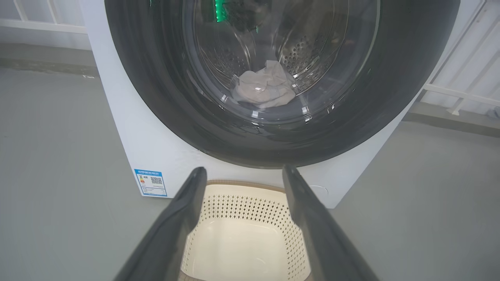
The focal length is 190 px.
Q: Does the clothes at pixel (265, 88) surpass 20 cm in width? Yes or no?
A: no
